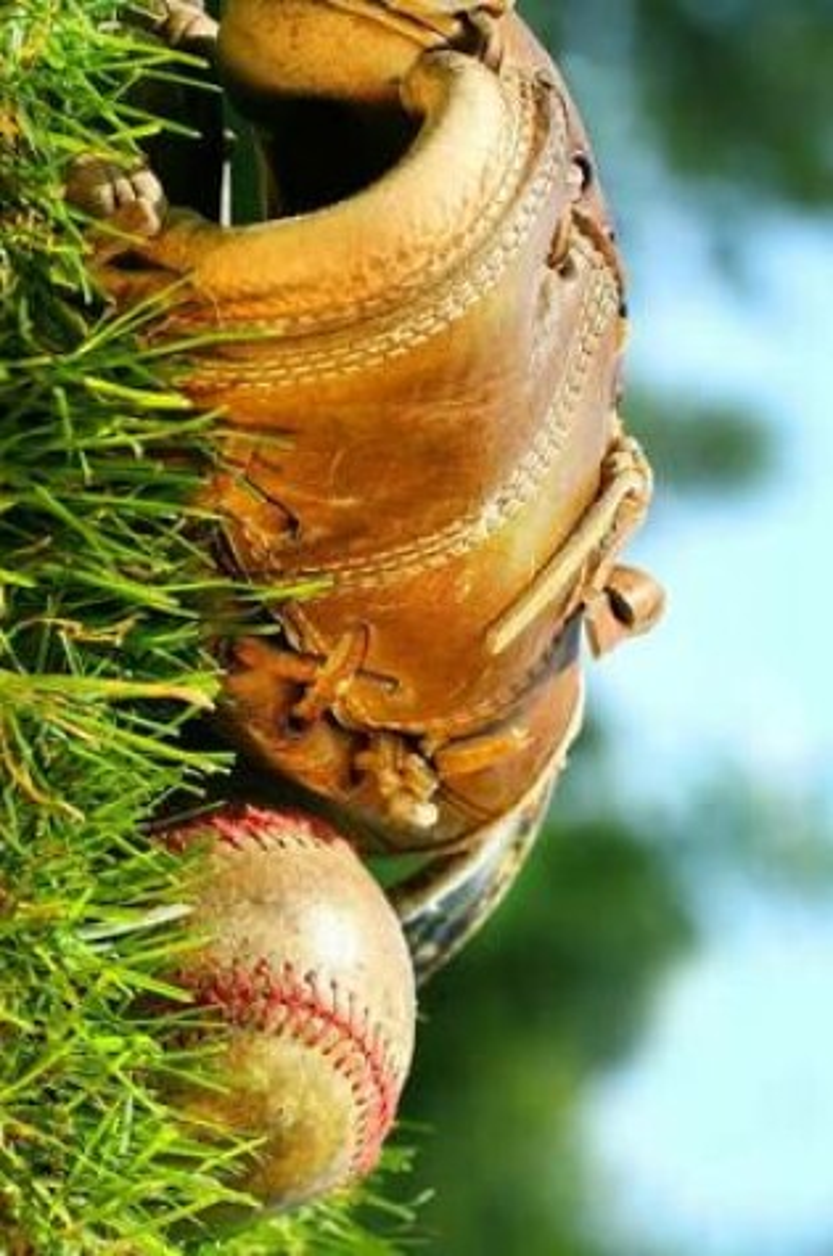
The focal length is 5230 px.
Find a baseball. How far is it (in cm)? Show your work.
Pixel: (297, 998)
Edge pixels: (276, 813), (323, 1188)
Size in the image = sqrt((323 - 276)^2 + (1188 - 813)^2) = 378 px
Physical size ≈ 7.1 cm
Depth = focal length * physical size / size in the image = 5230 * 7.1 / 378 = 98.2 cm
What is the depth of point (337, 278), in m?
0.929
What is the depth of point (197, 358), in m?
0.937
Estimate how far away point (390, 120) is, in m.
0.973
